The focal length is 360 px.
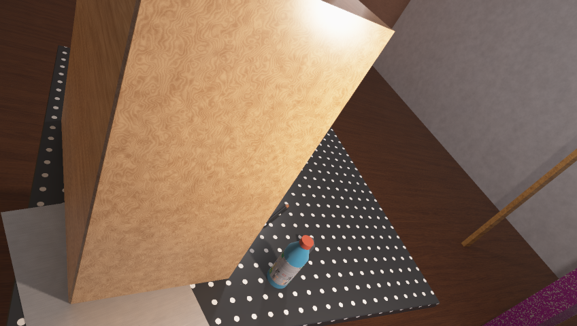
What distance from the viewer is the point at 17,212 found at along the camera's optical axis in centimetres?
70.6

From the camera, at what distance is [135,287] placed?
682 mm

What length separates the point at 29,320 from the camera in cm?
58.9

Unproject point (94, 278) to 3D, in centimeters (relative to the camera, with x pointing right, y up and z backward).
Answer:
(-32.6, -19.4, -60.6)

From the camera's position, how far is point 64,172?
78.9 cm

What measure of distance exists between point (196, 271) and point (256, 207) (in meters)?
0.208

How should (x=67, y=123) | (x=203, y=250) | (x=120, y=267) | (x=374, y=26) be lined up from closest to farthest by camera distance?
(x=374, y=26), (x=120, y=267), (x=203, y=250), (x=67, y=123)

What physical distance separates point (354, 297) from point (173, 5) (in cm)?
84.2

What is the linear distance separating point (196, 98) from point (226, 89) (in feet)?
0.122

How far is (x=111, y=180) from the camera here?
46.5 centimetres

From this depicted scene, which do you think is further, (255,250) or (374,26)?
(255,250)

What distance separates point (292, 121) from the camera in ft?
1.712

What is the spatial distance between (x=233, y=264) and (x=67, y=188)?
0.376 m

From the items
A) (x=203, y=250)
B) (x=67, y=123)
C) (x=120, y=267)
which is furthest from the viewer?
(x=67, y=123)

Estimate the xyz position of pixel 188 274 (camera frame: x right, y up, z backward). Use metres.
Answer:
(-0.202, -0.227, -0.729)

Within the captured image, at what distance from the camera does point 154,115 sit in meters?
0.418

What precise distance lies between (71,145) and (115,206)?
29.9 centimetres

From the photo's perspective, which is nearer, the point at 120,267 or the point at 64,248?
the point at 120,267

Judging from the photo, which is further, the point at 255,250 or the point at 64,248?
the point at 255,250

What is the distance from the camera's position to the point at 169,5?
1.105 ft

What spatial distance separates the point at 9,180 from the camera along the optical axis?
1395 millimetres

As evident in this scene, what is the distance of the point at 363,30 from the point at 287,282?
0.610 meters

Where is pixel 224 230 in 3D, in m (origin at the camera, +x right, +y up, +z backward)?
(-0.118, -0.125, -0.662)
